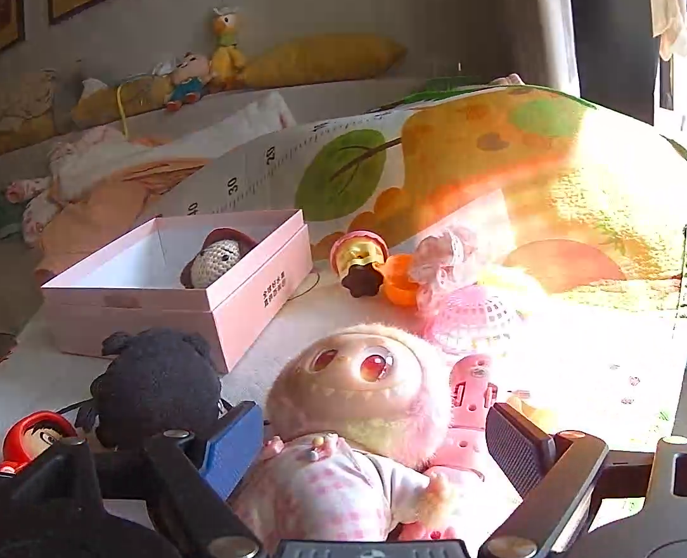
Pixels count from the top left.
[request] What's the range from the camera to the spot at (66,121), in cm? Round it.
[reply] Approx. 154 centimeters
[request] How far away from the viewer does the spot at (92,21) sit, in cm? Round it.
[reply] Approx. 146 centimeters
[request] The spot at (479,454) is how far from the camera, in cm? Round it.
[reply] Approx. 20 centimeters
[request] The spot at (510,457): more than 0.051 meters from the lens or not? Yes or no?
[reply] Yes
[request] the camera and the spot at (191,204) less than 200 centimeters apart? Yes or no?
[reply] Yes
